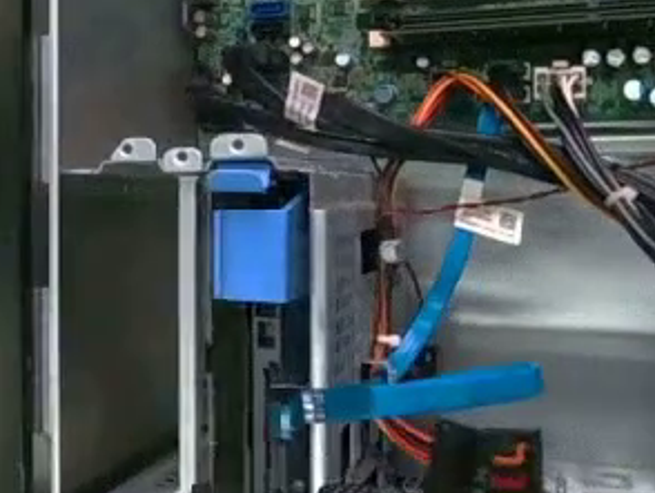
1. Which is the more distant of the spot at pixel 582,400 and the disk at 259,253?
the spot at pixel 582,400
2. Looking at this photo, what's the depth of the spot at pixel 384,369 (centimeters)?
32.1 centimeters
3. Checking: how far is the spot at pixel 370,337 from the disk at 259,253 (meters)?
0.086 meters
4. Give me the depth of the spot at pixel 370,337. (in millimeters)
326 millimeters
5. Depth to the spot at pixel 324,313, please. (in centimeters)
26.2 centimeters
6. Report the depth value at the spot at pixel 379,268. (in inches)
13.0 inches
